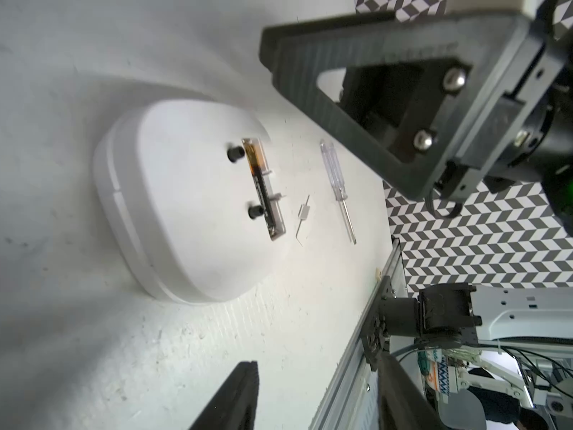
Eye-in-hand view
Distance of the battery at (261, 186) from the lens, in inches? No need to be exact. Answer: 6 inches.
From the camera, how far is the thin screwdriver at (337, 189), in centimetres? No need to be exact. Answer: 34 centimetres.
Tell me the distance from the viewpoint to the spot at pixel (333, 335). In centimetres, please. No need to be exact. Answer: 29 centimetres.
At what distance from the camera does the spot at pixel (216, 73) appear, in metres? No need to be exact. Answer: 0.18 metres.
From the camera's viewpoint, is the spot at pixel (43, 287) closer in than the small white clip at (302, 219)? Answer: Yes.
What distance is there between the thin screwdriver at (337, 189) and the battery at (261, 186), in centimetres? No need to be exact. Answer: 21 centimetres.
